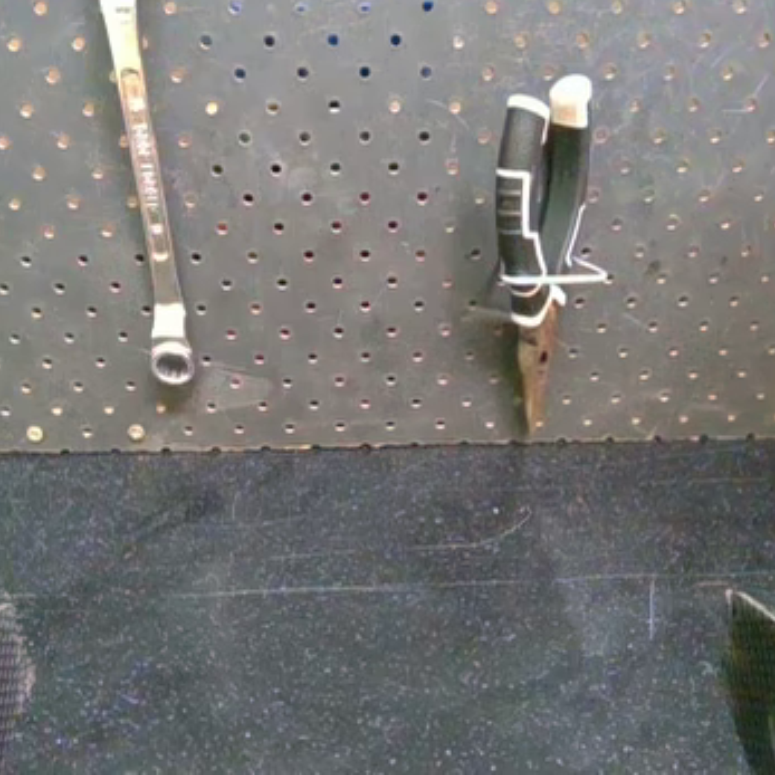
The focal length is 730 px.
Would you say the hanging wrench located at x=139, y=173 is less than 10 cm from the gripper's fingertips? no
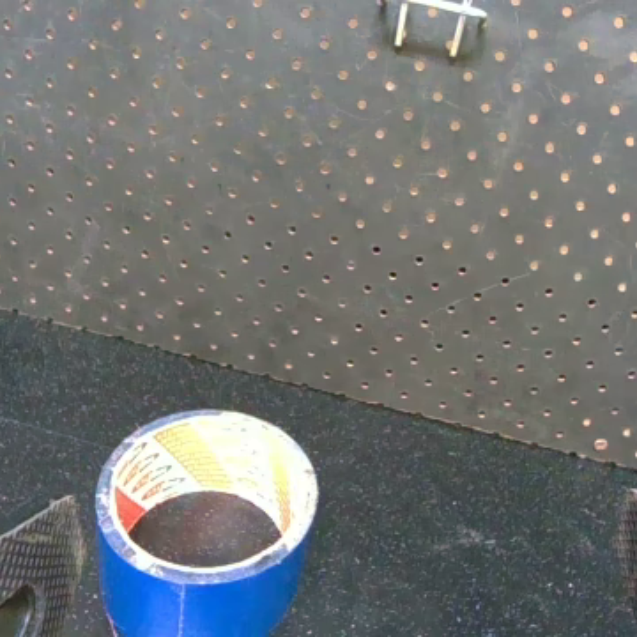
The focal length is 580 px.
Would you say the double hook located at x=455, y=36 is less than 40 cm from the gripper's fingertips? yes
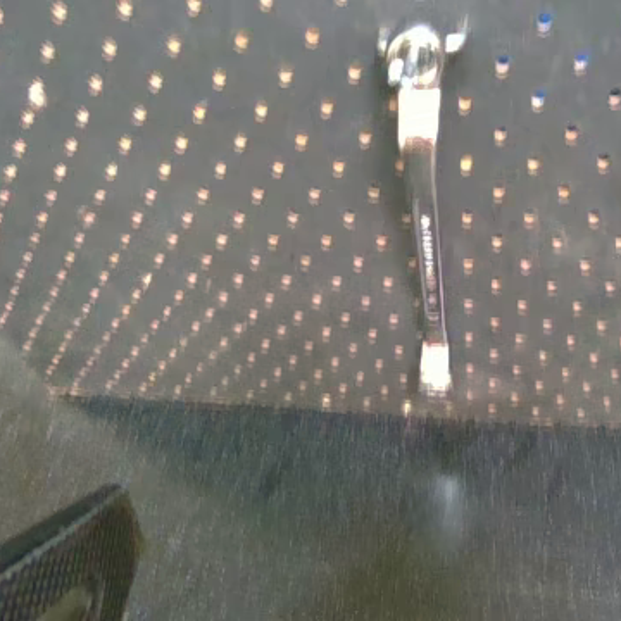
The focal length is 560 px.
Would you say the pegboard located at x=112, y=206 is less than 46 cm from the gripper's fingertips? yes
